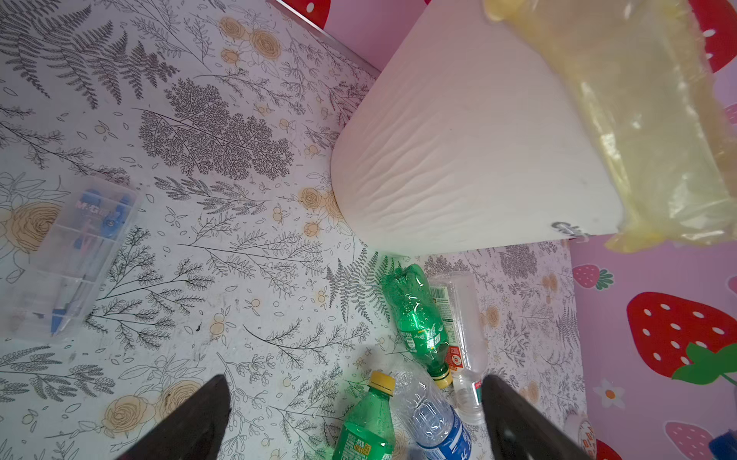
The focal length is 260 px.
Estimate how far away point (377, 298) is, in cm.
36.9
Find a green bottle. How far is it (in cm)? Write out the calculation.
Position in the image: (367, 441)
Endpoints: (348, 413), (393, 427)
Size in pixels = √((393 − 348)² + (427 − 413)²) = 47 px
Actual size ≈ 5.3 cm
Distance = focal length × actual size / size in pixels = 260 × 5.3 / 47 = 29.3 cm
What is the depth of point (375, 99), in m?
0.27
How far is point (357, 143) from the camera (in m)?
0.30
